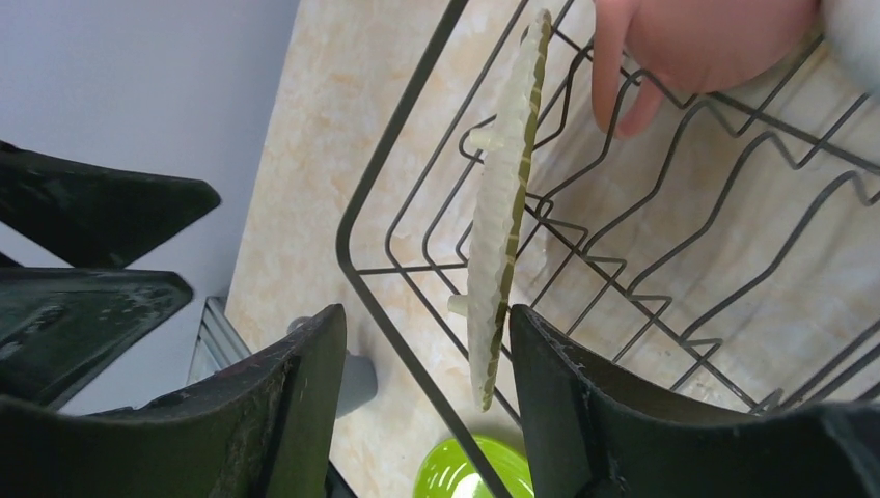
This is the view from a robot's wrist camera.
In a left-right mirrored copy of this photo, which side shows the pink cup seen at (707, 44), right or left?
[A] right
[B] left
Answer: B
If this photo were cropped to just its left half, would most of the pink cup seen at (707, 44) survive the crop?
[A] no
[B] yes
Answer: A
